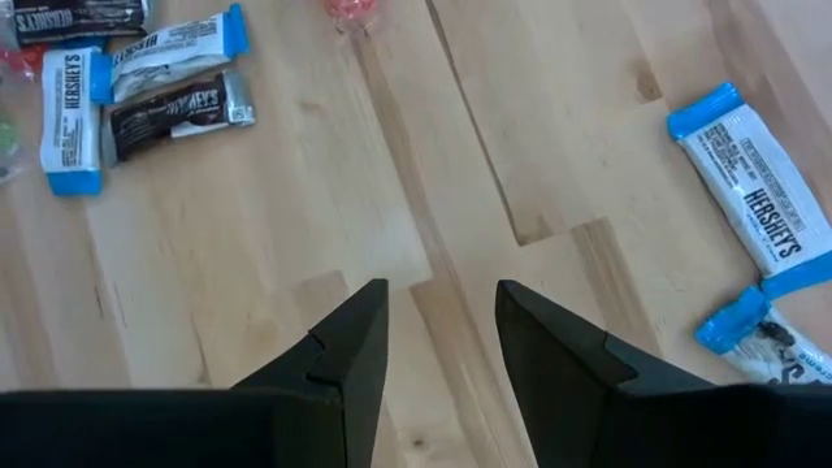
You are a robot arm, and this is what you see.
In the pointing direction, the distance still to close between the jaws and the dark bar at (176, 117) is 13 centimetres.
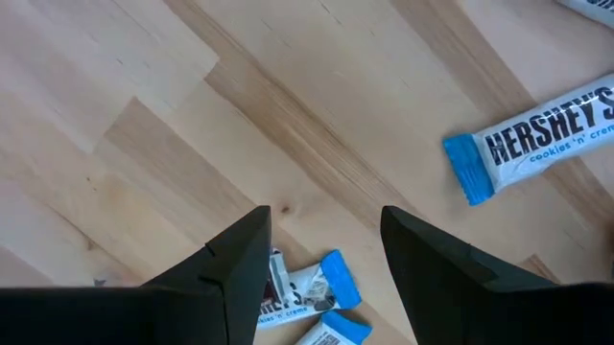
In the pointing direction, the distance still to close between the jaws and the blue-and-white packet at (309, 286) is 4 centimetres.
